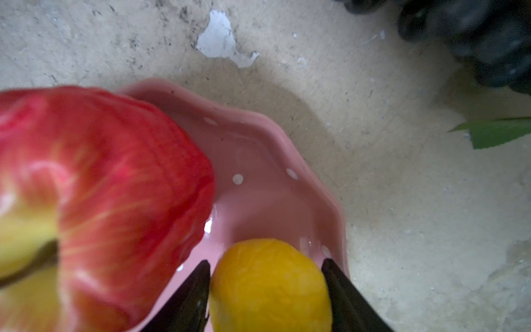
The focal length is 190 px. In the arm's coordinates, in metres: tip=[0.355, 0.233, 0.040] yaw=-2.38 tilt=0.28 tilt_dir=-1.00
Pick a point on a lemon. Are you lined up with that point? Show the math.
Lemon: pixel (270, 287)
Going straight down, the gripper lands at: (263, 239)
Error right in the image ~ 0.000 m
Error up in the image ~ 0.013 m (measured parallel to the ground, though from here the point appears below the landing spot)
Image right, in the arm's axes = (cos(yaw), sin(yaw)) = (cos(-2.38), sin(-2.38)) = (-0.724, -0.690)
Image up, in the arm's axes = (-sin(yaw), cos(yaw)) = (0.690, -0.724)
Move = error right * image right + error up * image up = 0.000 * (-0.724, -0.690) + 0.013 * (0.690, -0.724) = (0.009, -0.009) m
New position = tip + move = (0.355, 0.233) + (0.009, -0.009) = (0.364, 0.224) m
Length of the move = sqrt(0.009**2 + (-0.009)**2) = 0.013 m
Lined up (within 0.02 m)? 0.013 < 0.02, so yes
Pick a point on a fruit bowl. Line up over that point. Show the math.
Fruit bowl: pixel (286, 149)
Going straight down, the gripper lands at: (263, 239)
Error right in the image ~ 0.010 m
Error up in the image ~ 0.058 m
Image right, in the arm's axes = (cos(yaw), sin(yaw)) = (cos(-2.38), sin(-2.38)) = (-0.724, -0.690)
Image up, in the arm's axes = (-sin(yaw), cos(yaw)) = (0.690, -0.724)
Move = error right * image right + error up * image up = 0.010 * (-0.724, -0.690) + 0.058 * (0.690, -0.724) = (0.033, -0.049) m
New position = tip + move = (0.355, 0.233) + (0.033, -0.049) = (0.388, 0.184) m
Length of the move = sqrt(0.033**2 + (-0.049)**2) = 0.059 m
Lined up before the move (within 0.02 m)? 0.059 >= 0.02, so no
